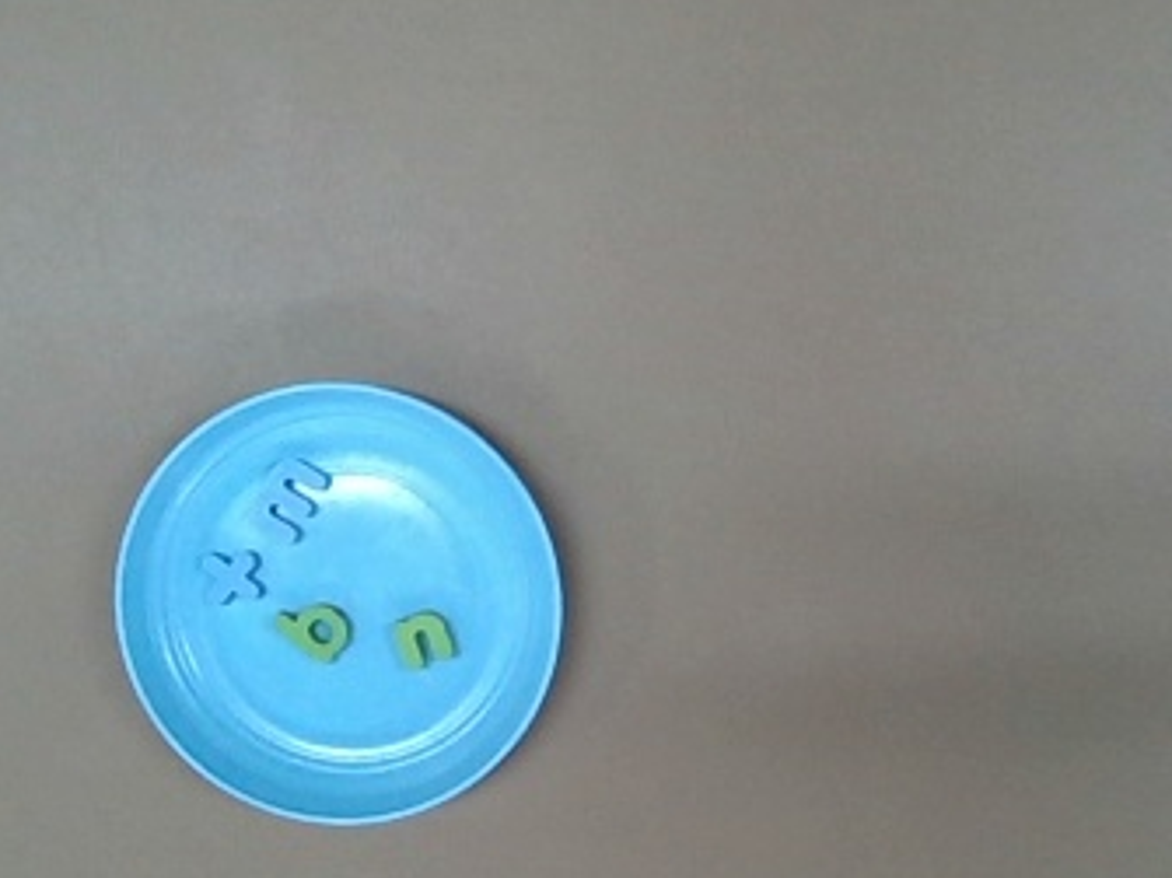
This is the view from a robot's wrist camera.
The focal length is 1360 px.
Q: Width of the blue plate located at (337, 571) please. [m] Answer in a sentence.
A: The real width of the blue plate located at (337, 571) is roughly 0.198 metres.
